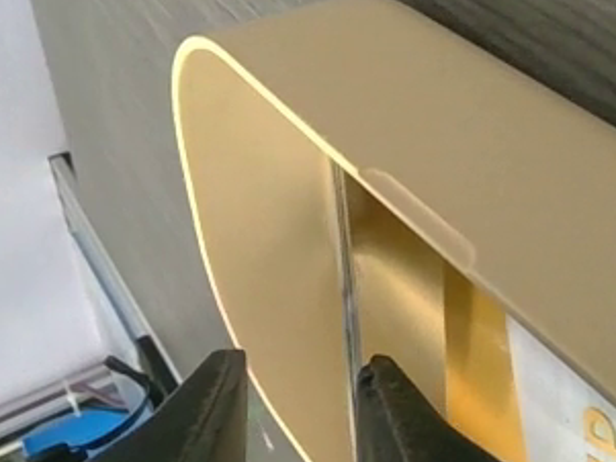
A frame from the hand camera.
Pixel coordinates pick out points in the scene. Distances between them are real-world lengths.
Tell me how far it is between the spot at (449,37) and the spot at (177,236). around 30.3 centimeters
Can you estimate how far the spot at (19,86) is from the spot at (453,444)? around 67.9 centimeters
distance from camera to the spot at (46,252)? around 82.8 centimeters
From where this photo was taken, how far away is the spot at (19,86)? around 71.5 centimeters
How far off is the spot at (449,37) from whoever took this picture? around 15.9 centimeters
